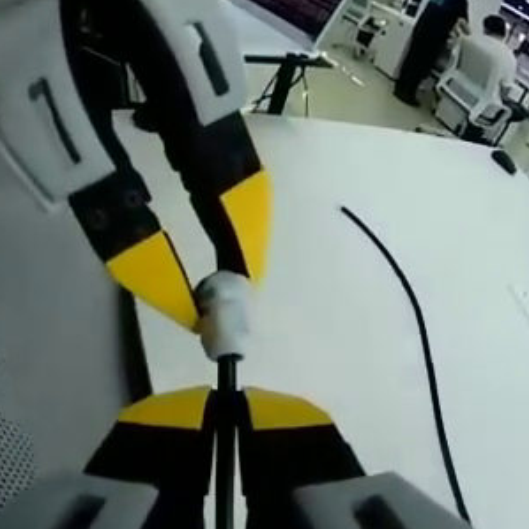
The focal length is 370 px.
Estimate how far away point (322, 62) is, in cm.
57.1
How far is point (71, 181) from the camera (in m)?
0.096
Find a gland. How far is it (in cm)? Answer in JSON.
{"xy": [223, 306], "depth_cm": 12.5}
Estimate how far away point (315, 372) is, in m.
0.329
